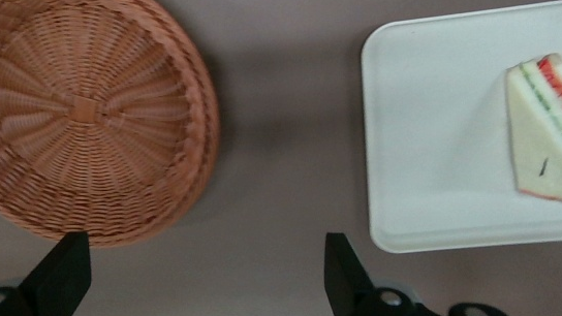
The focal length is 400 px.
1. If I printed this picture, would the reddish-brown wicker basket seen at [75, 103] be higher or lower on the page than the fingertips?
The reddish-brown wicker basket seen at [75, 103] is higher in the picture.
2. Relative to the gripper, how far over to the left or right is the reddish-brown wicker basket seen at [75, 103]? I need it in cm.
Estimate: 16.4 centimeters left.
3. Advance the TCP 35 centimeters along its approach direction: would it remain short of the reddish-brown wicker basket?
Nope
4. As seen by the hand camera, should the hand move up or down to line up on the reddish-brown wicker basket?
Looks like up.
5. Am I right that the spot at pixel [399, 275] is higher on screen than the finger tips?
Nope.
